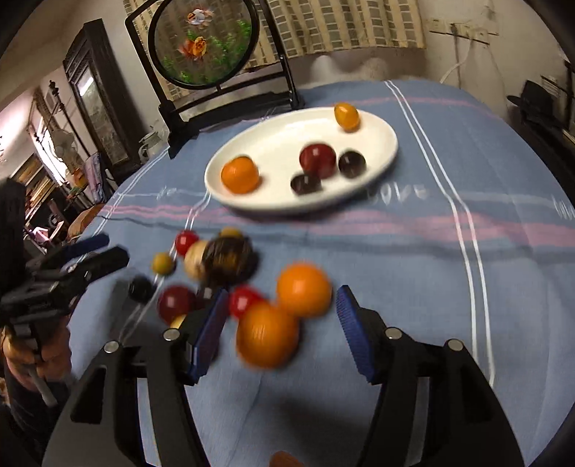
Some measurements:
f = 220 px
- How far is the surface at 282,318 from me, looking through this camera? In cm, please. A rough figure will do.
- Looks like 12 centimetres.
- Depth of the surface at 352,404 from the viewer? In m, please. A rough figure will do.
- Close to 0.10 metres.
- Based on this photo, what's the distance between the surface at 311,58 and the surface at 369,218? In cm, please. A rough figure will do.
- 103 centimetres or so.
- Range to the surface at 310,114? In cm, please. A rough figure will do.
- Roughly 34 centimetres.
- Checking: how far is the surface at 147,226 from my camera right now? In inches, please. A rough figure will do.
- It's roughly 12 inches from the lens.
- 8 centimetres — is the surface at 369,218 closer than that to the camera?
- no
